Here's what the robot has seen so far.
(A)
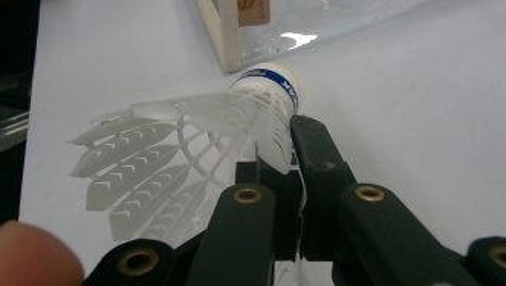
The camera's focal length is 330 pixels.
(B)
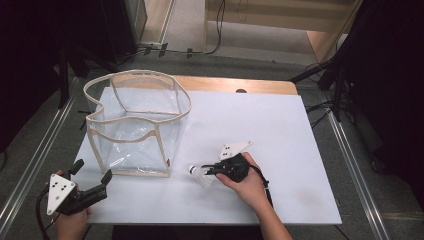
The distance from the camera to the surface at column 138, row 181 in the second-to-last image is 5.4 inches.
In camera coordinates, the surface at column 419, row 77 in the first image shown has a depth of 6.9 inches.
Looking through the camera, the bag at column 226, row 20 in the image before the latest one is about 7.1 inches away.
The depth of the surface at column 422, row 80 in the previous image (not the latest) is 6.8 inches.
